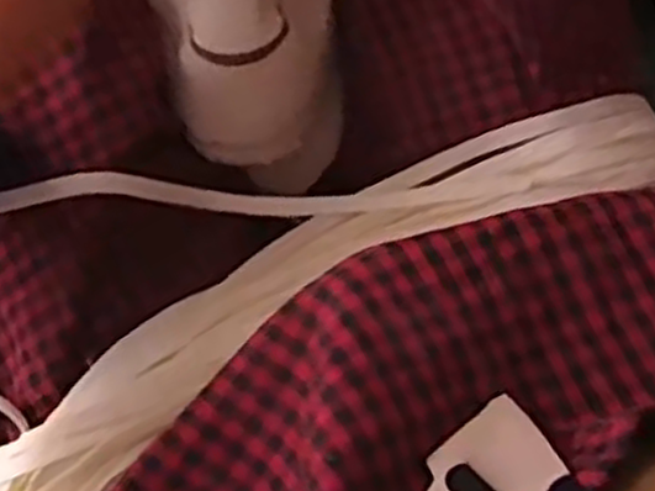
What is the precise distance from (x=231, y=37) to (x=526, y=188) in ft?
0.47

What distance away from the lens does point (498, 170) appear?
16.36 inches

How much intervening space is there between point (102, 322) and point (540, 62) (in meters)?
0.22

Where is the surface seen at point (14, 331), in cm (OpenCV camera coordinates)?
(-13.4, 3.7, 40.2)

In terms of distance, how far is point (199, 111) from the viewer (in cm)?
42.8

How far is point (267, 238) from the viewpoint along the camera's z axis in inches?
16.52

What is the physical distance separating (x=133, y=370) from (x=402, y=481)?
5.57 inches

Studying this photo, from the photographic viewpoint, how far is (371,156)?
0.47 metres

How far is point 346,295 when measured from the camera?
1.035 ft

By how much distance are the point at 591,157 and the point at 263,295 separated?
15.0 cm

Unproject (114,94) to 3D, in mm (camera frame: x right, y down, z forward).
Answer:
(-90, -63, 399)

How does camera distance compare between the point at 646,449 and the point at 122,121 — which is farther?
the point at 122,121

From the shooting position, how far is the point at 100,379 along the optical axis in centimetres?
37.8

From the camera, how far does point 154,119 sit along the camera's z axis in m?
0.40

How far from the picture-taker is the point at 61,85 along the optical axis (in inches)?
15.67

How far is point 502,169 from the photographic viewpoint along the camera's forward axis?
41.5 cm

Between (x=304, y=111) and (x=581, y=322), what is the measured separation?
7.17 inches

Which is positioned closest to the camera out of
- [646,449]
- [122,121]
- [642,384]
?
[646,449]

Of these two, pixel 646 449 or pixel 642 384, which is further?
pixel 642 384

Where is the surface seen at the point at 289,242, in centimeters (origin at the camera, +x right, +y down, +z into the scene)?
(-1.7, -0.1, 41.1)

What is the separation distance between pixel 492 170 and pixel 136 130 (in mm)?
153

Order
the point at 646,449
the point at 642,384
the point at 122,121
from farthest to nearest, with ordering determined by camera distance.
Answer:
1. the point at 122,121
2. the point at 642,384
3. the point at 646,449
